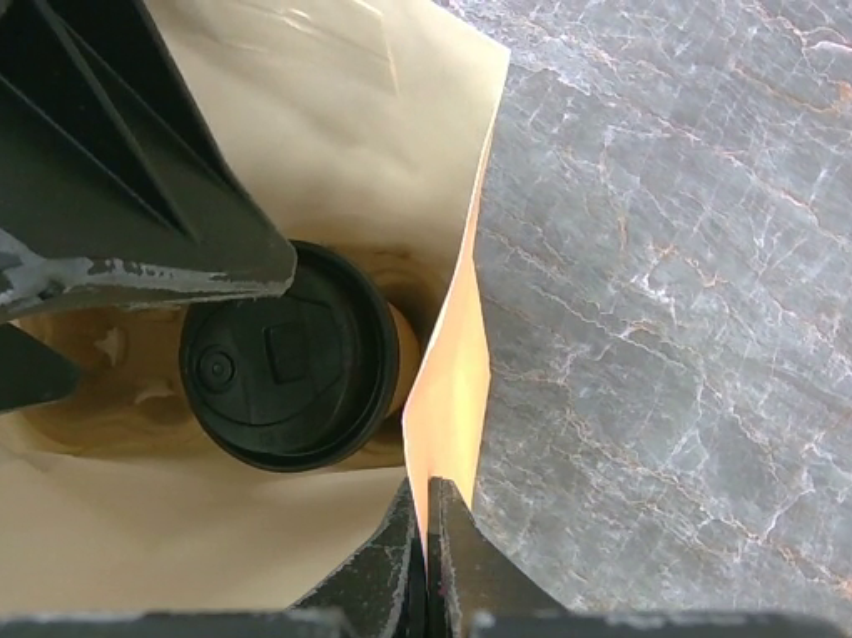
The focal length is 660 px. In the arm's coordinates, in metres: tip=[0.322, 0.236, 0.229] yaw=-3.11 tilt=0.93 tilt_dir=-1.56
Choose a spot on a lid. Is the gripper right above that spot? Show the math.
Lid: at (291, 374)
Going straight down, the gripper lands at: (420, 464)
Error right in the image ≈ -0.047 m
Error up in the image ≈ 0.036 m
Image right, in the arm's axes = (cos(yaw), sin(yaw)) = (cos(-3.11), sin(-3.11)) = (-1.000, -0.032)
Image up, in the arm's axes = (-sin(yaw), cos(yaw)) = (0.032, -1.000)
Move = error right × image right + error up × image up = -0.047 × (-1.000, -0.032) + 0.036 × (0.032, -1.000) = (0.048, -0.034) m
Target = tip + move = (0.322, 0.236) + (0.048, -0.034) = (0.370, 0.202) m
Distance to move = √(0.048² + (-0.034)²) = 0.059 m
Lined up (within 0.02 m)? 0.059 ≥ 0.02, so no
